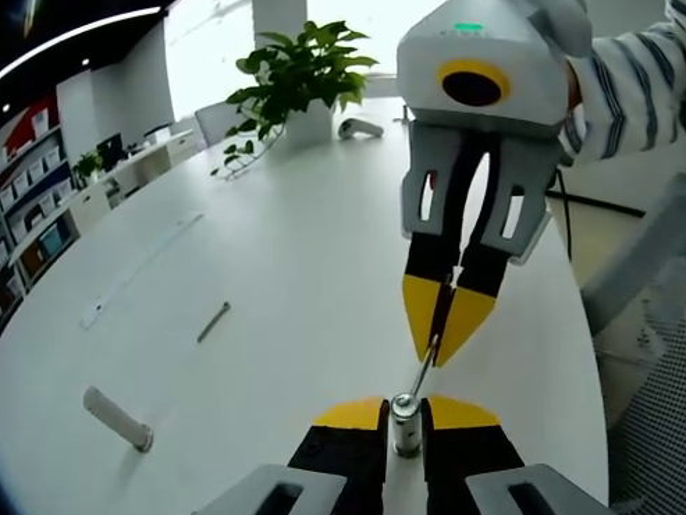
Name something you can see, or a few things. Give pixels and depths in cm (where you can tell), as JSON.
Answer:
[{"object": "potted plant", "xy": [299, 68], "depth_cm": 65.4}, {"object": "upright metal pin", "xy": [408, 425], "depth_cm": 11.3}, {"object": "whitish cylinder", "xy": [120, 419]}]

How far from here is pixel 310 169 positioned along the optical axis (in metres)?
0.590

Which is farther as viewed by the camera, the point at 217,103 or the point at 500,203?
the point at 217,103

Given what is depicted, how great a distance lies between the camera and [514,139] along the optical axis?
0.384ft

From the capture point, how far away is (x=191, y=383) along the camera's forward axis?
211mm

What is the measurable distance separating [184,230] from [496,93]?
1.642 feet

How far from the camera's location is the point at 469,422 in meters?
0.079

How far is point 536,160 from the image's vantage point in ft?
0.368

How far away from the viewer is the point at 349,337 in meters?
0.227

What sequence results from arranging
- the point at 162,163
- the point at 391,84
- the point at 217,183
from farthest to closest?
the point at 162,163 > the point at 391,84 > the point at 217,183

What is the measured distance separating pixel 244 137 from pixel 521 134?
1.240 metres

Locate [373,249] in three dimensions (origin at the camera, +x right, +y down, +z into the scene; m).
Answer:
(0.033, -0.008, 0.319)

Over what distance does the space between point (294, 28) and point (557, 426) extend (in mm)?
2938

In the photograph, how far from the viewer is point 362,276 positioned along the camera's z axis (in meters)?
0.286

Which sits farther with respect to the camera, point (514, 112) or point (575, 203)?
point (575, 203)

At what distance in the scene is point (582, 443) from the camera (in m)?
0.111

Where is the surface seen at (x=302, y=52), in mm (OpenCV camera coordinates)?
(-136, -546, 646)

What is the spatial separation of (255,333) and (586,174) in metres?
2.300
